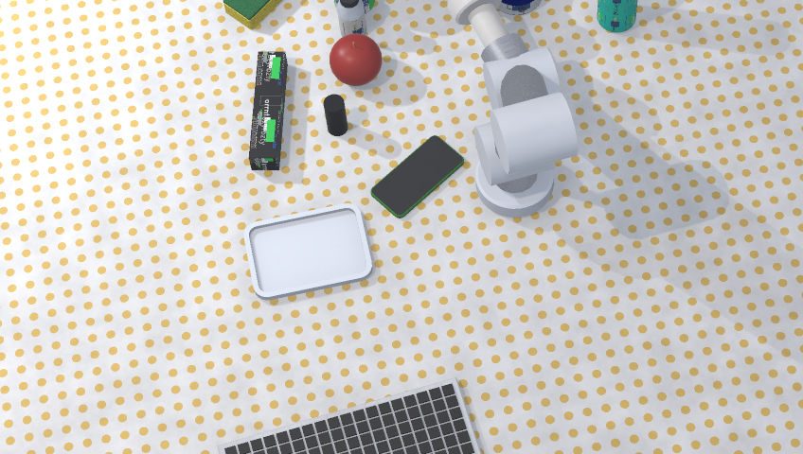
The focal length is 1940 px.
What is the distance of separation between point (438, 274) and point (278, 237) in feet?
0.82

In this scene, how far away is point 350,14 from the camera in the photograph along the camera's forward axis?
9.962ft

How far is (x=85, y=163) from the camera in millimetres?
3019

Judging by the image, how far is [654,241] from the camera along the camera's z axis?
9.512ft

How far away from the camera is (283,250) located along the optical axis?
115.10 inches

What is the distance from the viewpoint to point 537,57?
2.95 meters

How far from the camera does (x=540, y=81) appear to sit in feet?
9.35

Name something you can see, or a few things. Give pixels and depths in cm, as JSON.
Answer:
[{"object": "cylinder", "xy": [335, 114], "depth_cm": 296.1}, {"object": "box", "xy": [268, 111], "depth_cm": 300.0}]

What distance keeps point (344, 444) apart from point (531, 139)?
0.52 metres

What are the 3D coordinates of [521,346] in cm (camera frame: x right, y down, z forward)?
(17.5, 17.5, 283.0)

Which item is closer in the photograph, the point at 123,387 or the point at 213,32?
the point at 123,387

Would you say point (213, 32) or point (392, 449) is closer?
point (392, 449)

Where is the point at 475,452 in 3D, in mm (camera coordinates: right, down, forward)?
(105, 320, 2740)

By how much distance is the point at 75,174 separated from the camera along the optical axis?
118.51 inches

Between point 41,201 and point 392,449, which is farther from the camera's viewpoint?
point 41,201

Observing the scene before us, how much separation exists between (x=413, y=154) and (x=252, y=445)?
0.53 metres

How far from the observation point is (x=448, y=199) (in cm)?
295.3

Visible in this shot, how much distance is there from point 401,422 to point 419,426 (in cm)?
2.7
